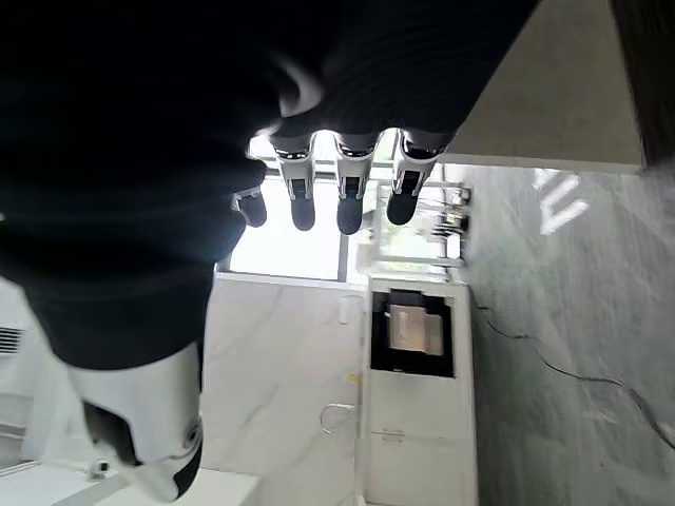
- lens-to-pixel (150, 478) distance (cm): 17.0
- depth at pixel (147, 241) (cm): 6.3
- pixel (591, 368) vs pixel (524, 390) nearer: pixel (591, 368)
- camera range to pixel (161, 456) (cm): 12.8
- pixel (126, 430) depth (cm): 10.7
